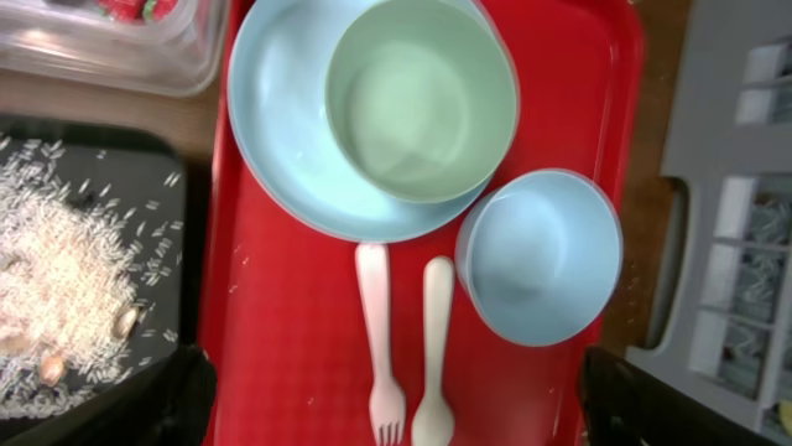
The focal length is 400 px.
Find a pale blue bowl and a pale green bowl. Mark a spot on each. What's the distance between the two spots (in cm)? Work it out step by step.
Pale blue bowl: at (540, 234), depth: about 31.2 cm
Pale green bowl: at (422, 92), depth: about 28.1 cm
Offset across the image: about 13.7 cm
Depth offset = 31.2 - 28.1 = 3.1 cm
Straight-line distance = sqrt(offset across the image^2 + depth offset^2) = sqrt(13.7^2 + 3.1^2) = 14.0 cm
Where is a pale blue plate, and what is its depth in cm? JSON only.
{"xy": [306, 175], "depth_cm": 26.6}
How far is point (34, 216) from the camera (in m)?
0.232
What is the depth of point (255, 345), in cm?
27.2
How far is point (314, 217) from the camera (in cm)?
26.0
